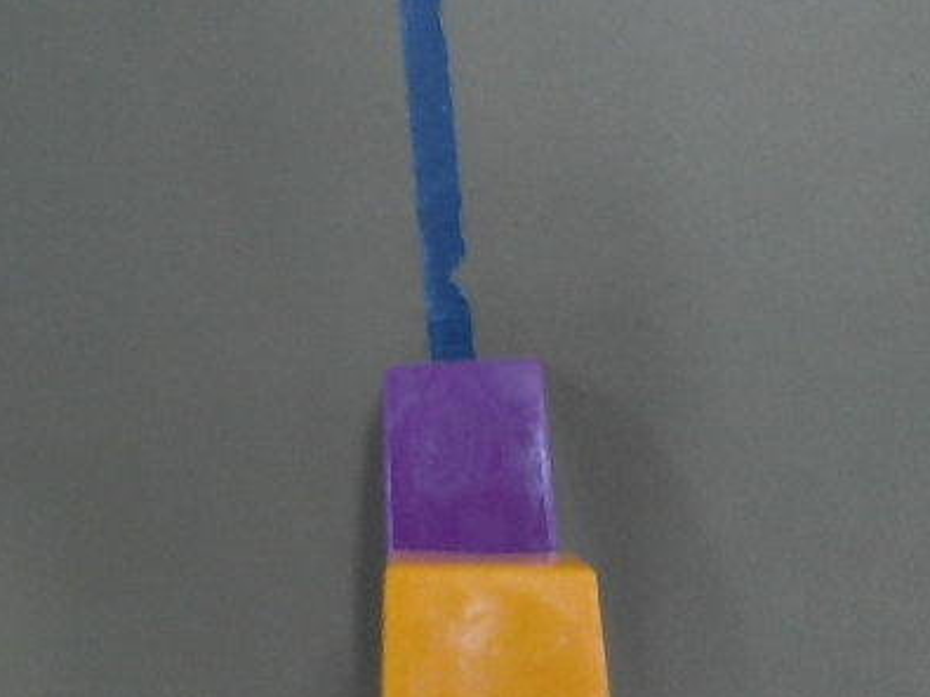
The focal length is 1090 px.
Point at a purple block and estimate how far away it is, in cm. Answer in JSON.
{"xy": [465, 462], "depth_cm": 20.0}
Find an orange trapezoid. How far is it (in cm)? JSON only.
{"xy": [493, 674], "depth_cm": 15.6}
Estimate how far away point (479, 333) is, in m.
0.23
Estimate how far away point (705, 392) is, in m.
0.23
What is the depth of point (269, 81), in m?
0.24
